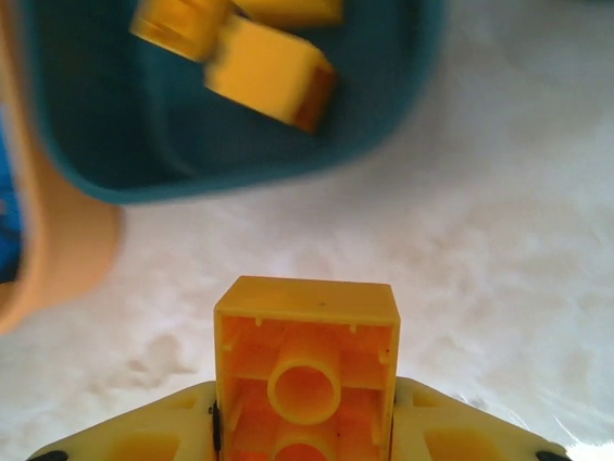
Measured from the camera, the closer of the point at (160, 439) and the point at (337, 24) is the point at (160, 439).
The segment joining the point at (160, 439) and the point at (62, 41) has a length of 192 mm.
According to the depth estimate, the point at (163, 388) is 238 mm from the camera.
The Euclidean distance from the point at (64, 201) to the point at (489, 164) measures 190 mm.
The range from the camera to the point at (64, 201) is 195 mm.
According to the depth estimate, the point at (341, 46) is 198 mm from the camera.
